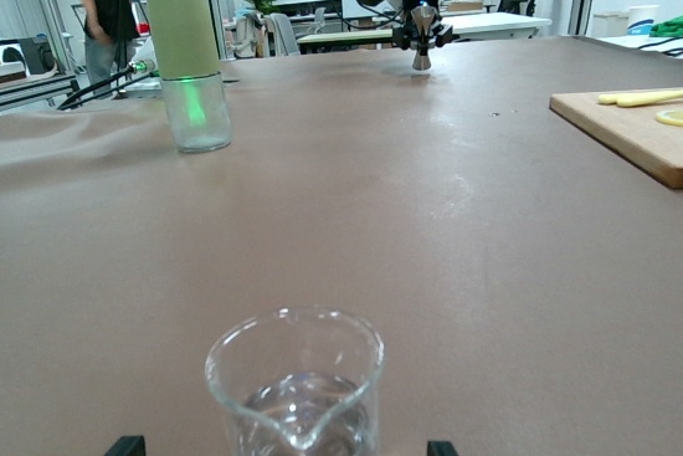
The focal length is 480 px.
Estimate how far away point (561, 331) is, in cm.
22.5
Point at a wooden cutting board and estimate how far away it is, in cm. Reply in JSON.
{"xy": [679, 154], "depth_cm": 38.4}
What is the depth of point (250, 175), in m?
0.478
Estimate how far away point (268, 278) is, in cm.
29.1
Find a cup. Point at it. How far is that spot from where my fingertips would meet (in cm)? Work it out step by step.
Where the fingertips would meet: at (290, 449), depth ≈ 16.4 cm
Cup: at (292, 374), depth ≈ 21.3 cm
Forward = object depth - fingertip depth = 21.3 - 16.4 = 4.9 cm
Right of the fingertips ≈ -0.2 cm
Down from the fingertips ≈ -1.5 cm
Straight-line distance = √(forward² + right² + down²) = √(4.9² + (-0.2)² + (-1.5)²) = 5.1 cm
